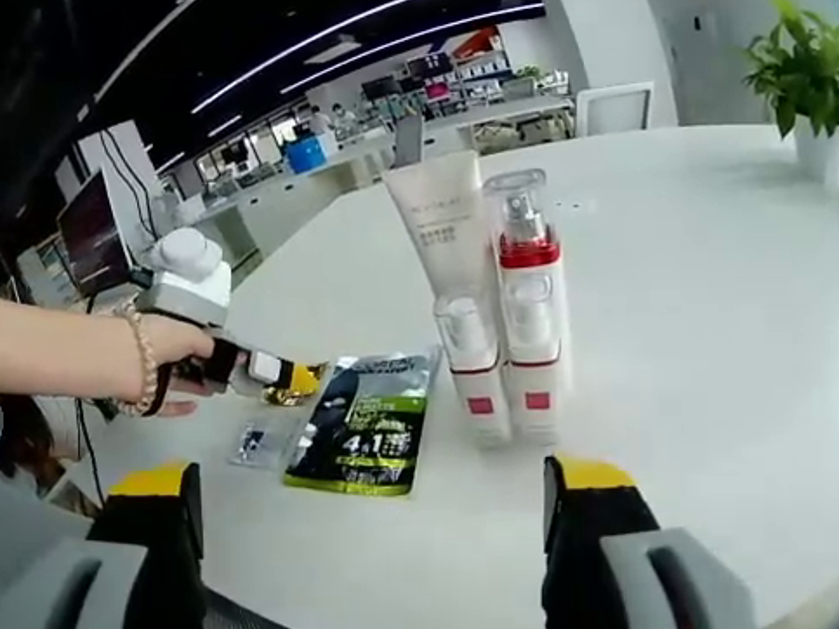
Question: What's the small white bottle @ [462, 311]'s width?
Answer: 0.03 m

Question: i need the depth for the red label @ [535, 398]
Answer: 0.19 m

